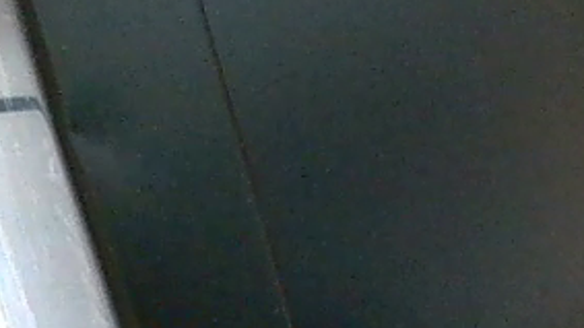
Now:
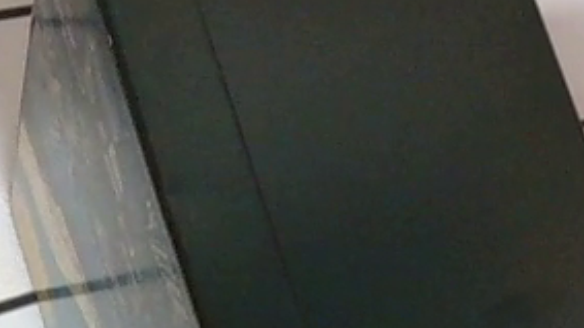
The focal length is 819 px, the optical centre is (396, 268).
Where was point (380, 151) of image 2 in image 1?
out of view
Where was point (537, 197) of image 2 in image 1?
out of view
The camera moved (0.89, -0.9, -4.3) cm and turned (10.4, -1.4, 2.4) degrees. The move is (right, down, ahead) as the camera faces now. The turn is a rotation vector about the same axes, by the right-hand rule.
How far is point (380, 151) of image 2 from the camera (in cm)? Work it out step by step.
Match in image 1: out of view, so can't triangulate
Depth ≈ 13.7 cm
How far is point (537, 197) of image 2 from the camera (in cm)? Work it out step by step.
Match in image 1: out of view, so can't triangulate
Depth ≈ 14.9 cm
